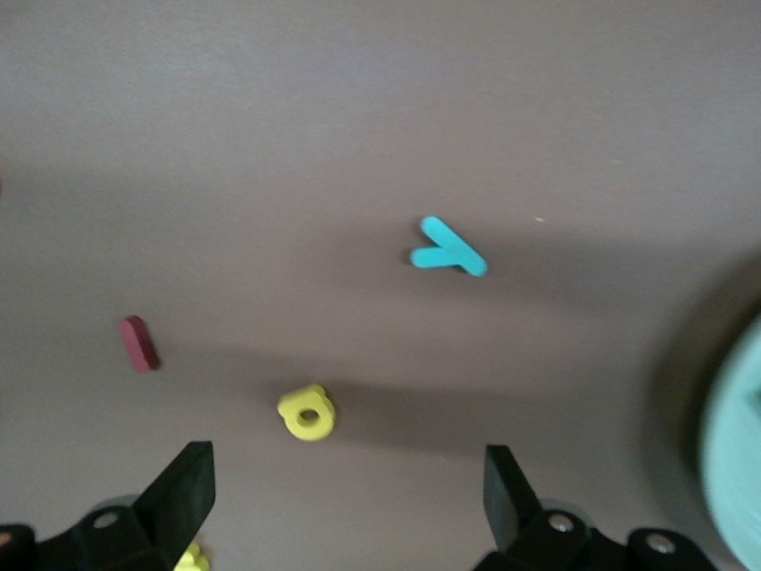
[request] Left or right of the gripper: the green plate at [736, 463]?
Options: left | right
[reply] right
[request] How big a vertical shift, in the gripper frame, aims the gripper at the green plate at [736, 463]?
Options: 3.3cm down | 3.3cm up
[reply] 3.3cm down
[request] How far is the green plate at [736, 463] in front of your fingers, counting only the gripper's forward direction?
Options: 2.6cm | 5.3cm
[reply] 5.3cm
